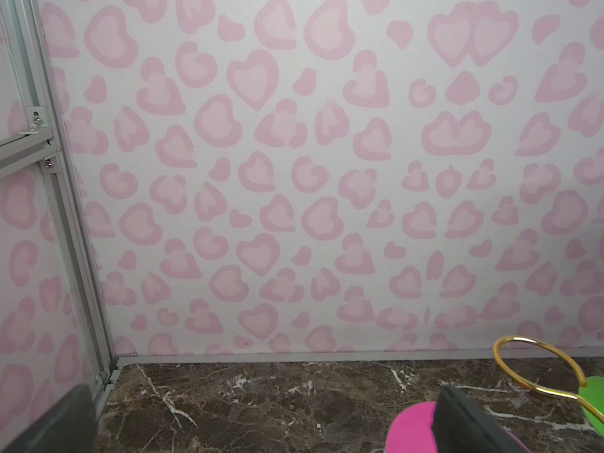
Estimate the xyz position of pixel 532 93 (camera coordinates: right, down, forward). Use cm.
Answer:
(32.8, -18.1, 54.4)

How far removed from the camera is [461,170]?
1.903 feet

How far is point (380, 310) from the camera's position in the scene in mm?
671

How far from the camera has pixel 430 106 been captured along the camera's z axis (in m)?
0.54

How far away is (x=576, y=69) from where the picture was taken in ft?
1.76

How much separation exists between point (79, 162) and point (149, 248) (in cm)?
16.7

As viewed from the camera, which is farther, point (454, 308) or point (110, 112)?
point (454, 308)

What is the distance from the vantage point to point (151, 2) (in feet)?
1.42

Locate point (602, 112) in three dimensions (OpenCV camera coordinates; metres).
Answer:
(0.433, -0.158, 0.565)

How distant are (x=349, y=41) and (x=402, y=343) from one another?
20.06 inches

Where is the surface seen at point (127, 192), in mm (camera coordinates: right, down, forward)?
(-281, -50, 531)

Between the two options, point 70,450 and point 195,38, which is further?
point 195,38

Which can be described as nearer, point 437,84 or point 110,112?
point 110,112

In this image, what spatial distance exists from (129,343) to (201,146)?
39.1 cm

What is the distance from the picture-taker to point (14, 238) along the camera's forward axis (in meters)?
0.42

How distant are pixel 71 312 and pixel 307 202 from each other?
42.7cm

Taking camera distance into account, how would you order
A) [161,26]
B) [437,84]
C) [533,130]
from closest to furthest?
[161,26] < [437,84] < [533,130]

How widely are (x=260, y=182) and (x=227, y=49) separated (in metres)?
0.19

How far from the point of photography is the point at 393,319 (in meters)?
0.68

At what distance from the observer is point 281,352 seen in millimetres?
672

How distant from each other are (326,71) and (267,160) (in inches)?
5.84

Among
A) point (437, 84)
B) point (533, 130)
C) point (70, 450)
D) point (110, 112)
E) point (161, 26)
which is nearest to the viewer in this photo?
point (70, 450)

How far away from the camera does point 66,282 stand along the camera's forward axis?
53.7 centimetres
